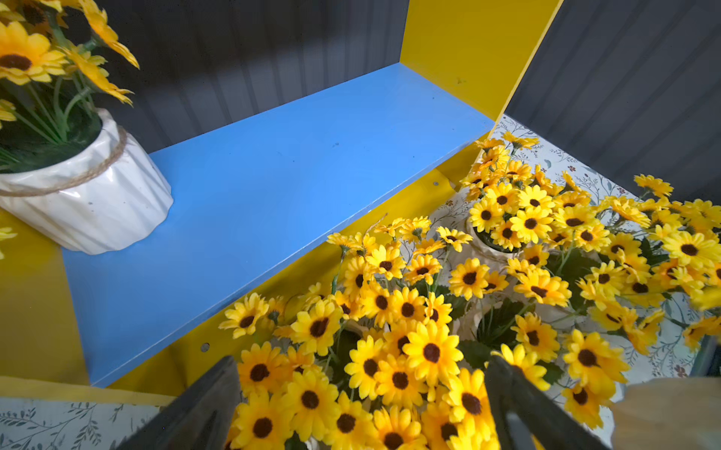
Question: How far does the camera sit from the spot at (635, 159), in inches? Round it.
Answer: About 21 in.

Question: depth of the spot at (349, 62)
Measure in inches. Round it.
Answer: About 24 in.

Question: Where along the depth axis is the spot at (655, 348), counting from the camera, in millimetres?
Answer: About 348 mm.

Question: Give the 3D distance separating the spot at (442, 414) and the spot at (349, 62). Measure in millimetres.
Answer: About 652 mm.

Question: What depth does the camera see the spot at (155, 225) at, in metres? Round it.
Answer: About 0.23 m.

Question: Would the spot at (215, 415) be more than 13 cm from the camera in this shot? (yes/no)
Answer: No.

